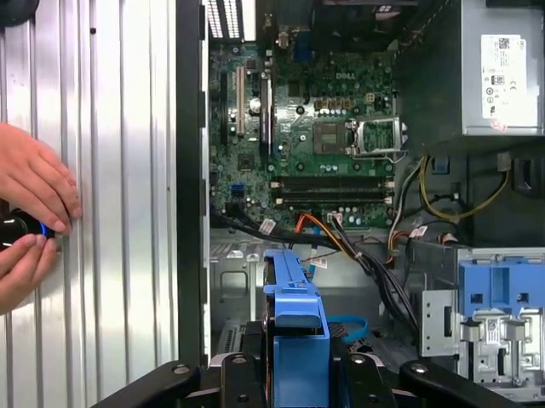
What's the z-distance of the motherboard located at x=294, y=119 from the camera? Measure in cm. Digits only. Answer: 44.5
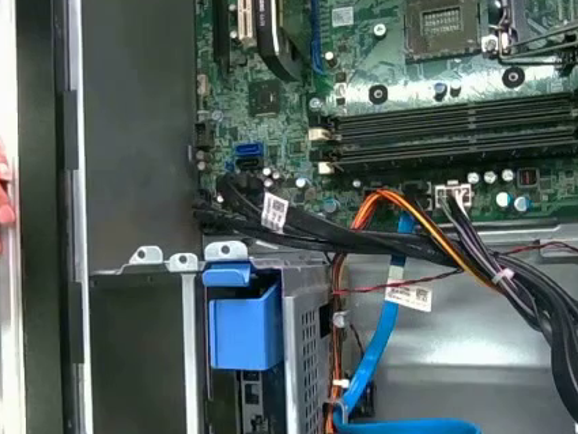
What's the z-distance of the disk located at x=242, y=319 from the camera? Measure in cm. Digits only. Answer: 20.0
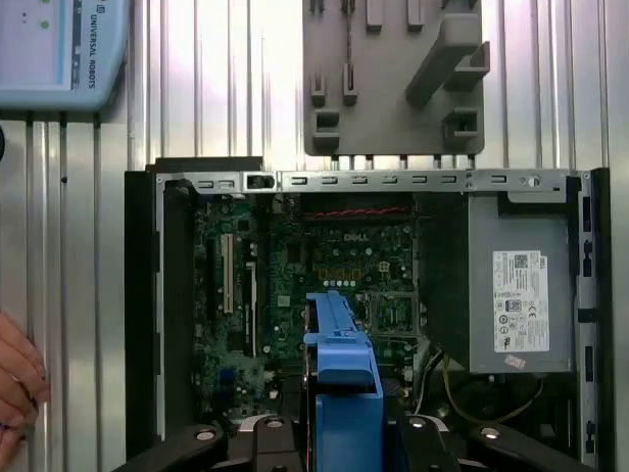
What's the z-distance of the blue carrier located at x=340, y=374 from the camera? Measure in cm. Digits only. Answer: 12.9
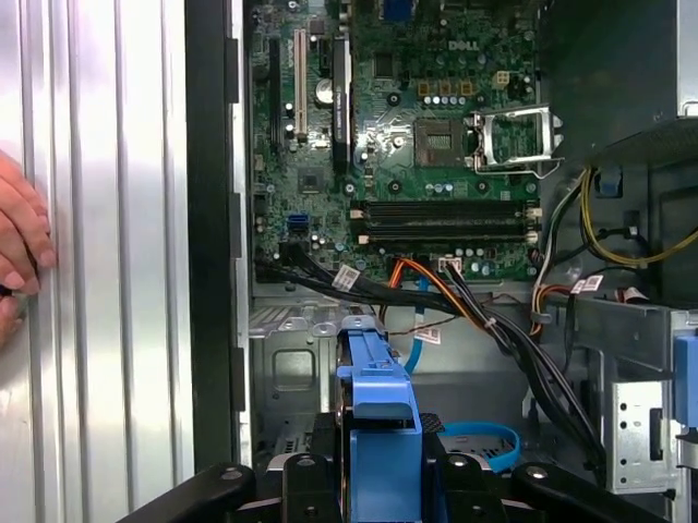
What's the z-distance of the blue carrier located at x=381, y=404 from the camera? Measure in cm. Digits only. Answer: 12.6
